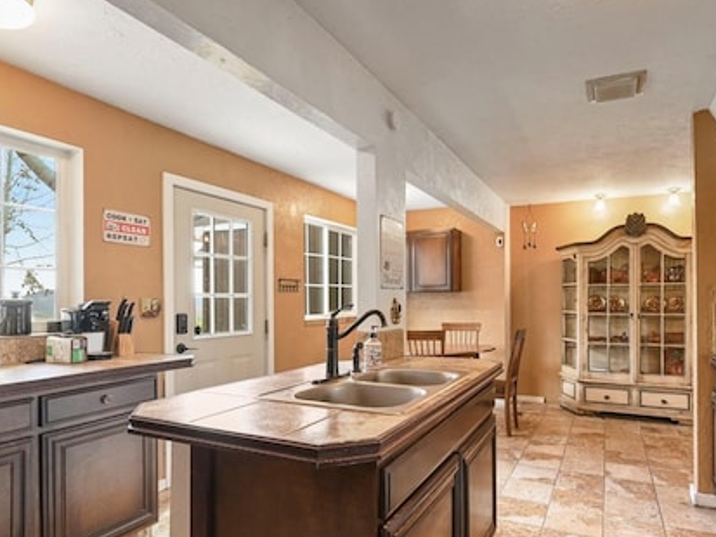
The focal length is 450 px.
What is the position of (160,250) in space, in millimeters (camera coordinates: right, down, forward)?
(-1272, -103, 3153)

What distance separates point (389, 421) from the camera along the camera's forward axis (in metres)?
1.18

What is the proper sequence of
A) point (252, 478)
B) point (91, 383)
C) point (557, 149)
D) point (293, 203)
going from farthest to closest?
point (293, 203) > point (557, 149) > point (91, 383) > point (252, 478)

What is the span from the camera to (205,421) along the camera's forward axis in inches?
48.2

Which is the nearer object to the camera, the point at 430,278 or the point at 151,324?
the point at 151,324

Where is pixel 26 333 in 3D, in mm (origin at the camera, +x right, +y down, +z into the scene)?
(-1640, 340, 2454)

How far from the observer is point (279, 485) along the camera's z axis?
119 centimetres

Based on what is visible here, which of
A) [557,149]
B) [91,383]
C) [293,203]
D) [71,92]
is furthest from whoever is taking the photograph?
[293,203]

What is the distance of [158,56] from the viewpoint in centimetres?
235

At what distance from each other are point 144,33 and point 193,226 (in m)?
1.44

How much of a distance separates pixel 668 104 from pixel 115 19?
292 cm

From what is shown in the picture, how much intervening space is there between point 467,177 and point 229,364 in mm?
2538

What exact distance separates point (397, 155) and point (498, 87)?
0.67 meters

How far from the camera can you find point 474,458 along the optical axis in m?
1.80

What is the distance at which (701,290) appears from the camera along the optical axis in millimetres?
2591

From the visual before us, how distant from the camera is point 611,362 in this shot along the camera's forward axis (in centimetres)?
451

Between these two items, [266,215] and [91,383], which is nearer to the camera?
[91,383]

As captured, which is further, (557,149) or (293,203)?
(293,203)

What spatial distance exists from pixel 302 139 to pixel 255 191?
0.78 m

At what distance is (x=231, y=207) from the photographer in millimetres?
3669

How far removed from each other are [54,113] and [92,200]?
46cm

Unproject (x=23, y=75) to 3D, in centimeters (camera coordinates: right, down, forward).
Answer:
(-165, -95, 256)

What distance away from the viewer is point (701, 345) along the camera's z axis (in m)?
2.58
